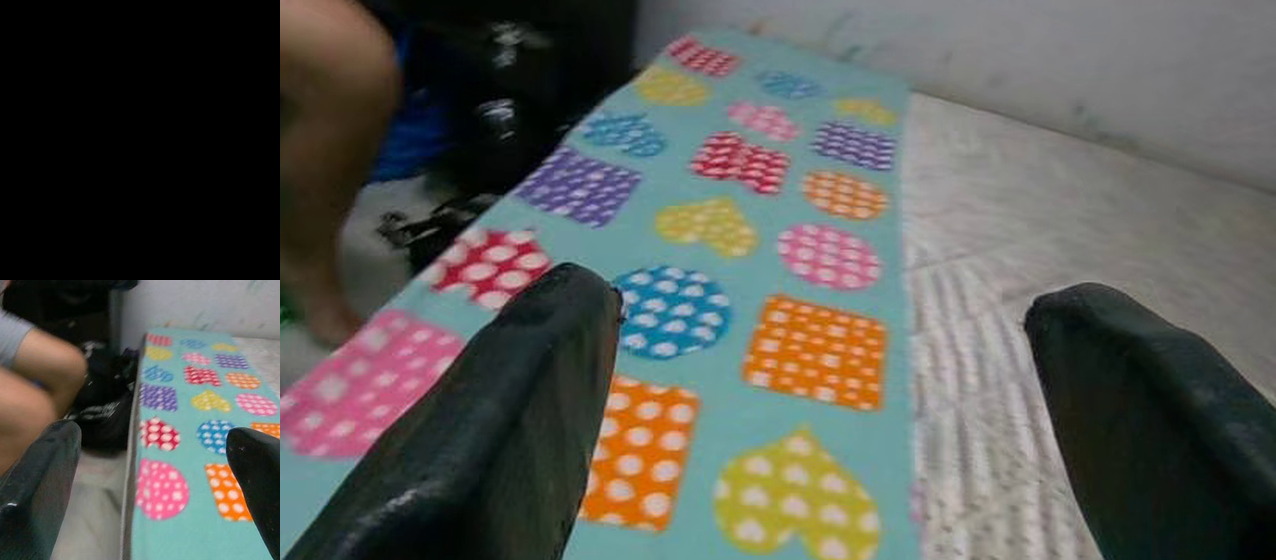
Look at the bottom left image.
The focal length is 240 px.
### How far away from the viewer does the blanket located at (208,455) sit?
546 mm

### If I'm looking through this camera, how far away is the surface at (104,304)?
918 mm

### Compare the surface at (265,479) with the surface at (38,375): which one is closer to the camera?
the surface at (265,479)

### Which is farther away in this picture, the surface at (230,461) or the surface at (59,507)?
the surface at (230,461)

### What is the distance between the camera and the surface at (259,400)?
766 mm

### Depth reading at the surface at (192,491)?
461 mm

